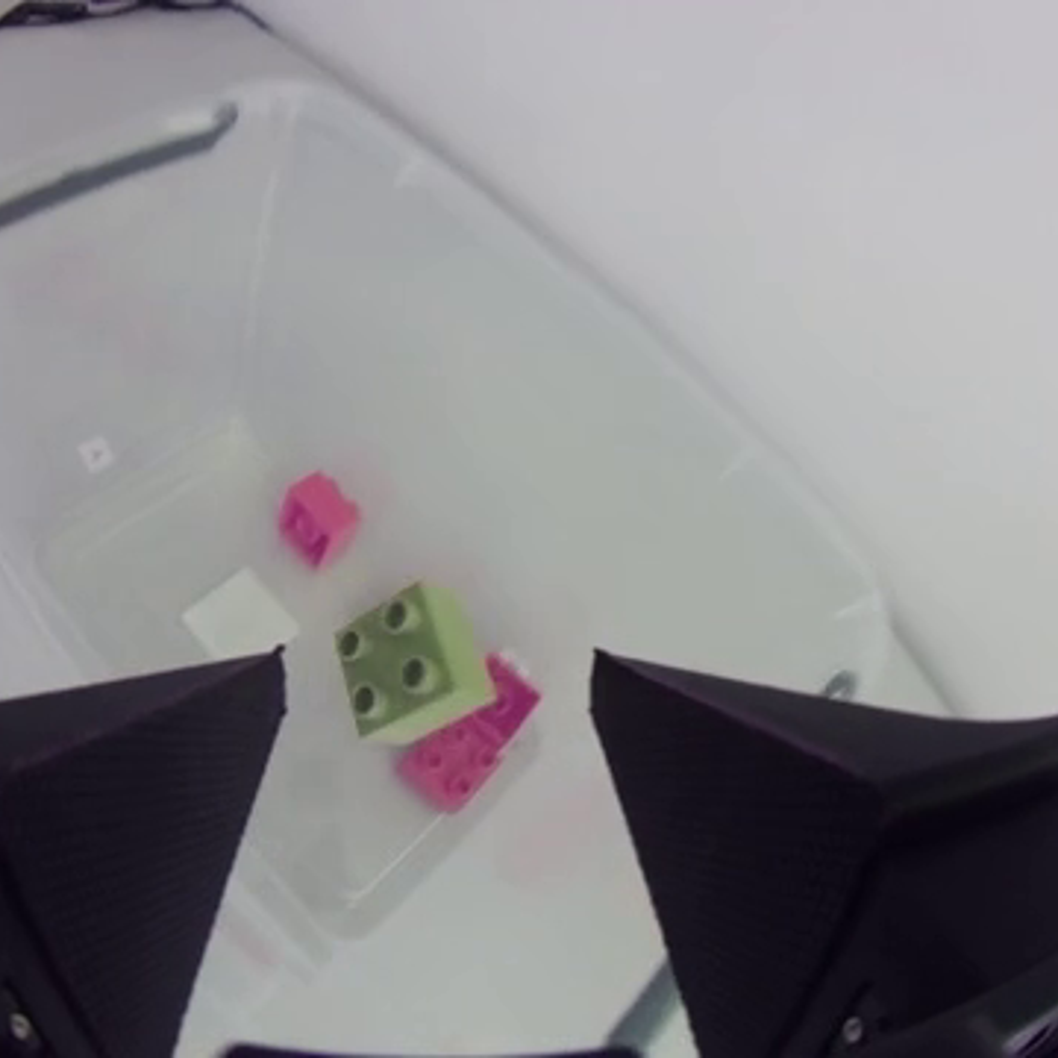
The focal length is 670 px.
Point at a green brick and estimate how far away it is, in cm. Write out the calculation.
Position in the image: (418, 680)
Endpoints: (350, 695), (471, 634)
Span in the image = √((471 - 350)² + (695 - 634)²) = 136 px
Actual span ≈ 5.5 cm
Depth = focal length · actual span / span in the image = 670 · 5.5 / 136 = 27.1 cm
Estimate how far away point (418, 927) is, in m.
0.243
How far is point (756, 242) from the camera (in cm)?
39.4
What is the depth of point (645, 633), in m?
0.357
